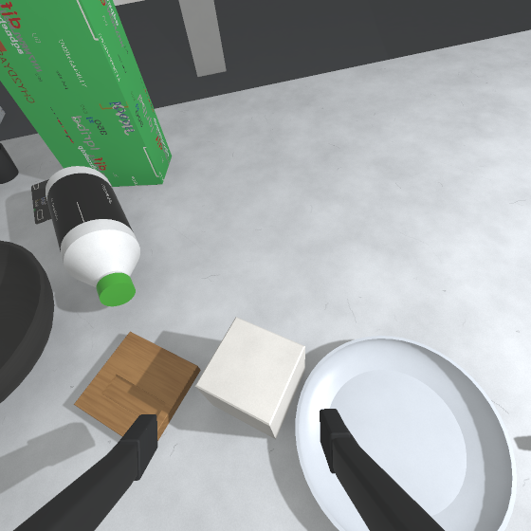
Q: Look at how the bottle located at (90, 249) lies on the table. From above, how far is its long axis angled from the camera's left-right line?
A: ~59 degrees.
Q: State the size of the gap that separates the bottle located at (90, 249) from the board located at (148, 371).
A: ~2.6cm.
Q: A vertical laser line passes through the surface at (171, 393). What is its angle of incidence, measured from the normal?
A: ~0 degrees.
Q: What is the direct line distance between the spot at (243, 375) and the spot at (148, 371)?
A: ~9.9cm.
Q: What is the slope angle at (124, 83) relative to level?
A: ~90 degrees.
